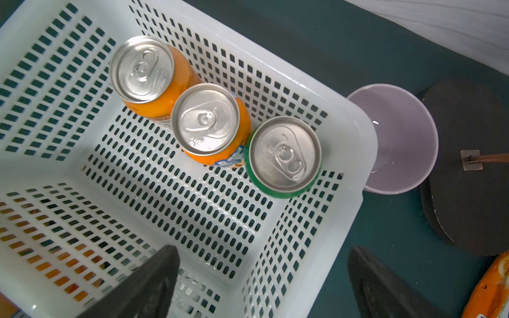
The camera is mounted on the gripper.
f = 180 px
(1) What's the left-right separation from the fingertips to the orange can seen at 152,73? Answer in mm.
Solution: 89 mm left.
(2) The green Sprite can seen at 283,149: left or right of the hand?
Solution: Right.
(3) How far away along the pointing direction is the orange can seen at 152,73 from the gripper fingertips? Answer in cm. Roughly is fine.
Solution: 10 cm.
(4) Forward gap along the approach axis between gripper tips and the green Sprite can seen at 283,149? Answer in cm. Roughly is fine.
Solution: 6 cm.
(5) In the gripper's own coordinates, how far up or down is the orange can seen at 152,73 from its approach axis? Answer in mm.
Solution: 79 mm up.
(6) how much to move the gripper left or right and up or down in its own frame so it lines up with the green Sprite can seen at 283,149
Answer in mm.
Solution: 18 mm right / 30 mm up.
